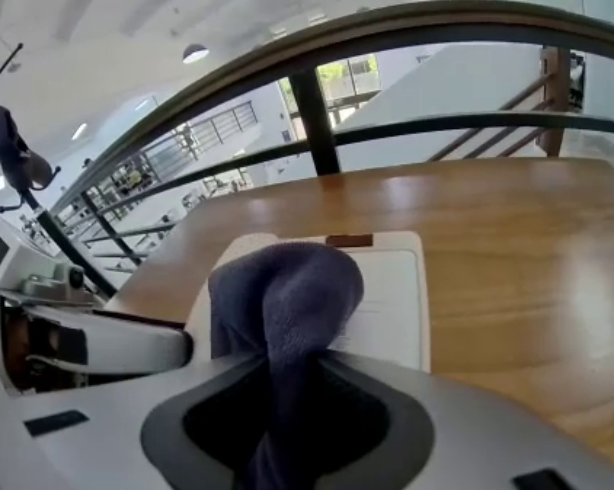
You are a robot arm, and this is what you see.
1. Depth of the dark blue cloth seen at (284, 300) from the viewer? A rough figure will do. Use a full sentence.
From where the picture was taken, the dark blue cloth seen at (284, 300) is about 10 cm away.
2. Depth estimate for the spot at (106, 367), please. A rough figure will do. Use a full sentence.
Along the camera's viewing axis, the spot at (106, 367) is 7 cm out.
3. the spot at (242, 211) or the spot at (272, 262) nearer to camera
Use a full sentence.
Of the spot at (242, 211) and the spot at (272, 262), the lower depth value goes to the spot at (272, 262).
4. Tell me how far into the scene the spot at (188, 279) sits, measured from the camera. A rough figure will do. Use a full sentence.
In this image, the depth of the spot at (188, 279) is roughly 32 cm.
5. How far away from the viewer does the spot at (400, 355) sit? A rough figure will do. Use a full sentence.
From the lens, the spot at (400, 355) is about 12 cm away.
